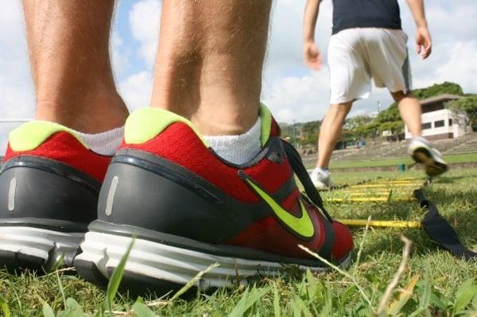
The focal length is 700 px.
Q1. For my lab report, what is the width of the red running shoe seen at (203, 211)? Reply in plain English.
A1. About 4 inches, judging by the image.

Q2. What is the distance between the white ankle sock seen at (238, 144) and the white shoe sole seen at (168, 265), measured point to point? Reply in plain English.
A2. That's roughly 4 inches.

